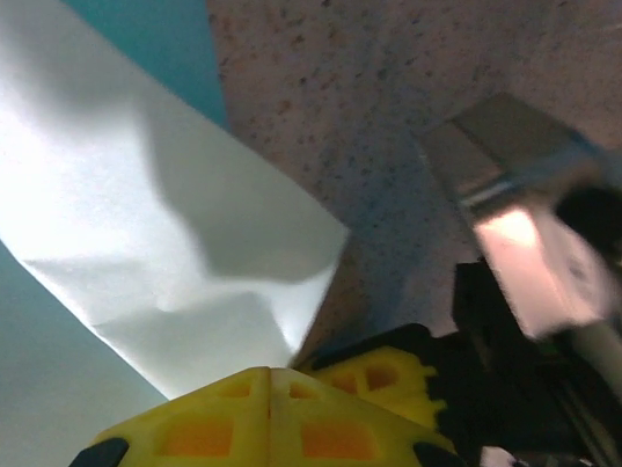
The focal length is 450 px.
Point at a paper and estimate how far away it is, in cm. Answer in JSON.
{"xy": [191, 257], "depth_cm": 10.1}
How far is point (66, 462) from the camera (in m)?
0.103
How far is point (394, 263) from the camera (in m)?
0.174
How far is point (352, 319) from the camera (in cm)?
16.4
